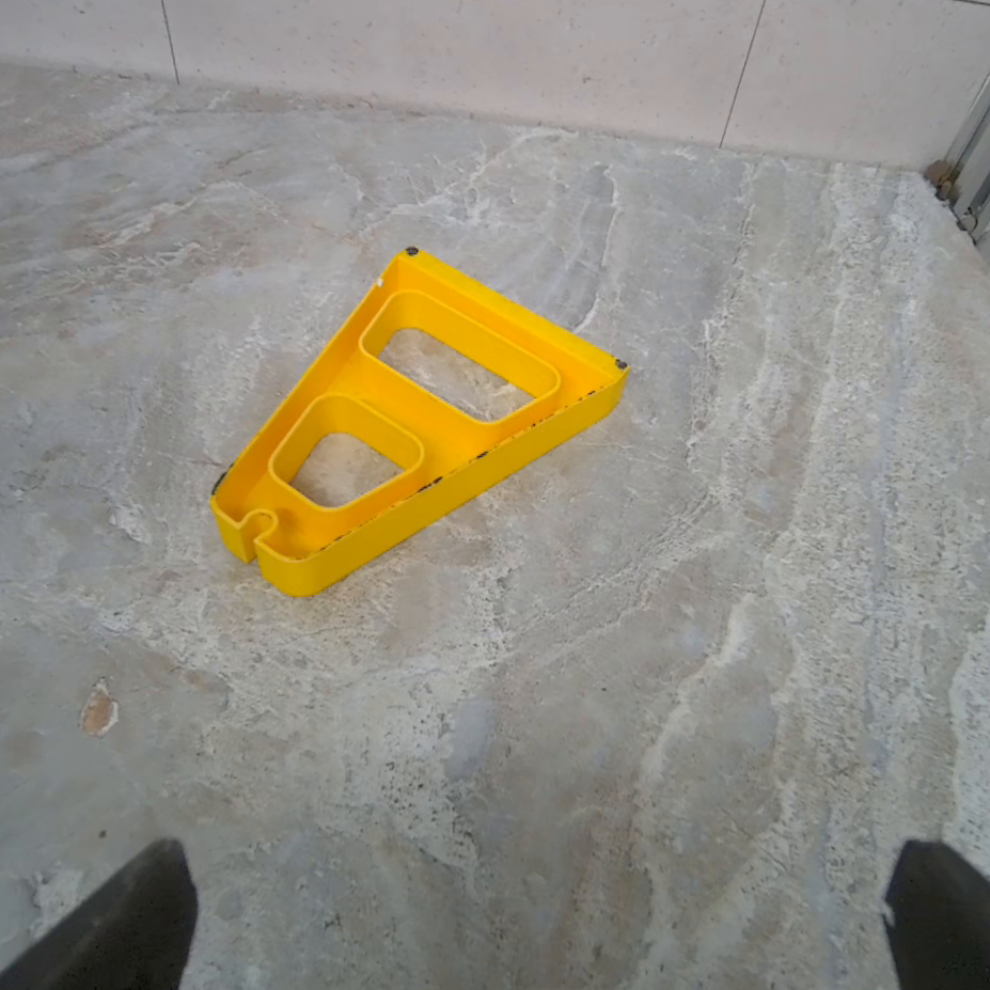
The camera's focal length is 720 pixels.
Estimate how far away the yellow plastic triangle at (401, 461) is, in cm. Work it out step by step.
Physical size ≈ 12.2 cm
Opposite edges: (295, 595), (523, 307)
Size in the image = √((523 - 295)² + (595 - 307)²) = 367 px
Distance = focal length × physical size / size in the image = 720 × 12.2 / 367 = 23.9 cm
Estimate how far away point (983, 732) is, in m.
0.202
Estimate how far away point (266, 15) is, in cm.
38.3
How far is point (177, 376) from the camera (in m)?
0.247
